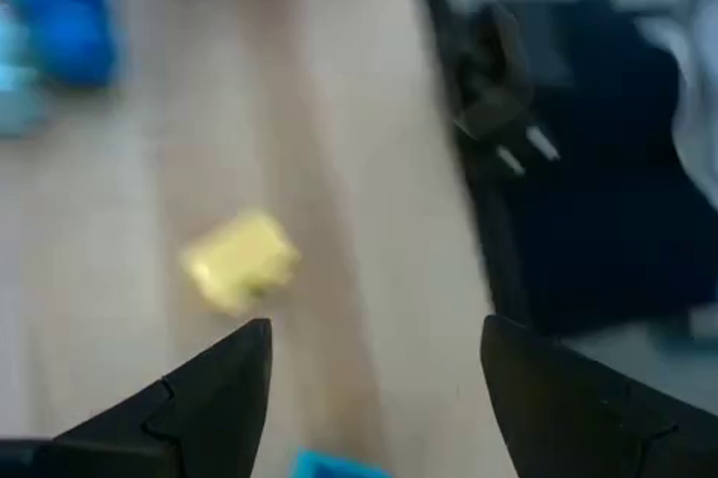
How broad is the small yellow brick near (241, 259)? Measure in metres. 0.033 m
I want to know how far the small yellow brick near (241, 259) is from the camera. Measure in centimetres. 16.0 cm
